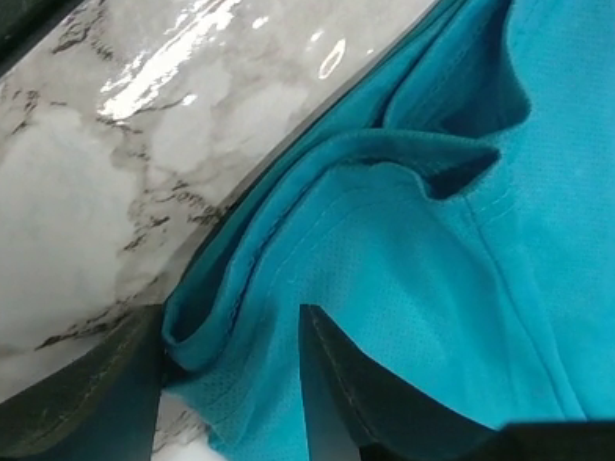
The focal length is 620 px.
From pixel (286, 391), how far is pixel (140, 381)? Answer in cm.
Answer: 6.5 cm
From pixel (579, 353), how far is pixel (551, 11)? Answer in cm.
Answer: 11.9 cm
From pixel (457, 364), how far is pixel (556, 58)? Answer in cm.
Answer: 9.7 cm
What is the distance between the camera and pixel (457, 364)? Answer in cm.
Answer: 19.5 cm
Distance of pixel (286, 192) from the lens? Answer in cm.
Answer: 15.6 cm
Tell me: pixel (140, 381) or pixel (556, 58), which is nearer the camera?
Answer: Pixel (140, 381)
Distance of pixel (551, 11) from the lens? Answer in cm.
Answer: 18.6 cm
